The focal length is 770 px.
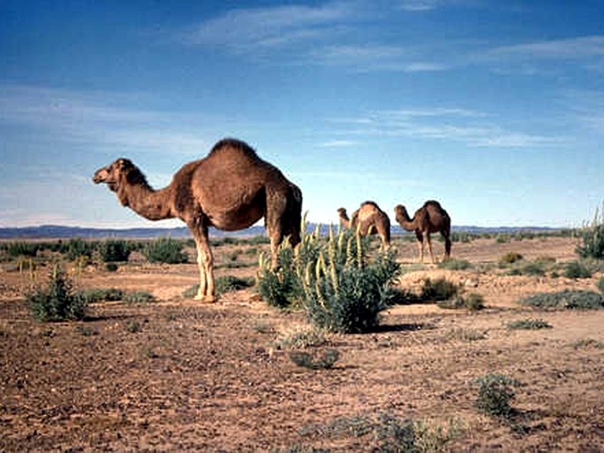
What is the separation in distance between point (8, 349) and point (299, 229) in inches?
324

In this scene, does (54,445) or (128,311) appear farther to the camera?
(128,311)

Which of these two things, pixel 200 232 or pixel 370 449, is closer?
pixel 370 449

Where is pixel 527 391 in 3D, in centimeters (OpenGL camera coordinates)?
(242, -176, -822)

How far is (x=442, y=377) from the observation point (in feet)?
29.9

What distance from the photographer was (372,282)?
44.0 feet

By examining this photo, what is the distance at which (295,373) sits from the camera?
9696 mm

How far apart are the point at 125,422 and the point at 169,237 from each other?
106 ft

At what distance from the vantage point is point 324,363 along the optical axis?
9.87 metres

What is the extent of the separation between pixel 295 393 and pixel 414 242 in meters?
64.1

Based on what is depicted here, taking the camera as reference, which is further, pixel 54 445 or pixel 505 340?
pixel 505 340

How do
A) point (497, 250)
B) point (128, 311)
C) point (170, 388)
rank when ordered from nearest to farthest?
1. point (170, 388)
2. point (128, 311)
3. point (497, 250)

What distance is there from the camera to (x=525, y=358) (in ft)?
33.5

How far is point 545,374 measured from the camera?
29.9 ft

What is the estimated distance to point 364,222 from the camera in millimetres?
31193

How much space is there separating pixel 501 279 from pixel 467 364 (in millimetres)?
12660

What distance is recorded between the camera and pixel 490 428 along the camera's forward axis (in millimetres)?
6814

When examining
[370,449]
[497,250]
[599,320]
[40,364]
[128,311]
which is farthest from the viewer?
[497,250]

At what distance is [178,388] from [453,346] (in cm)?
454

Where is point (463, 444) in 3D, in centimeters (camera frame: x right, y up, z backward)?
(133, -180, -635)

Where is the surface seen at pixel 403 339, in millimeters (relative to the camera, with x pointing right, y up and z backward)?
(1634, -1813, -12353)

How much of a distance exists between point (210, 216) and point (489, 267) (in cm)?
1488

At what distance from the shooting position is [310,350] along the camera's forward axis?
11257mm
